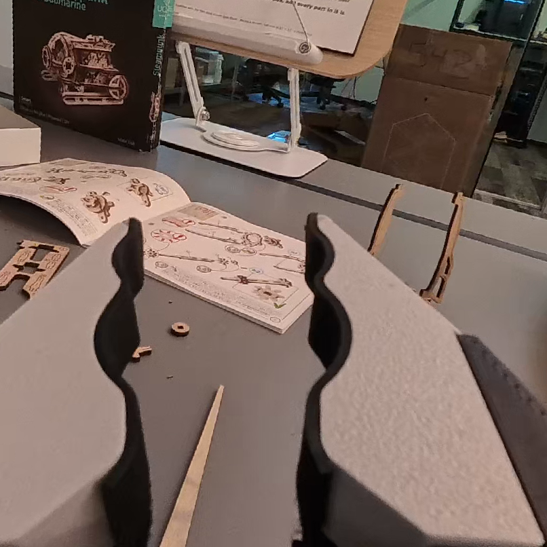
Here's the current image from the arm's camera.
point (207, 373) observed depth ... 10.6 inches
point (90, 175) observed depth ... 17.5 inches
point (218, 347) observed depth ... 11.6 inches
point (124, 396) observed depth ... 3.1 inches
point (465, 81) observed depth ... 106.6 inches
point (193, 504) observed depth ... 7.7 inches
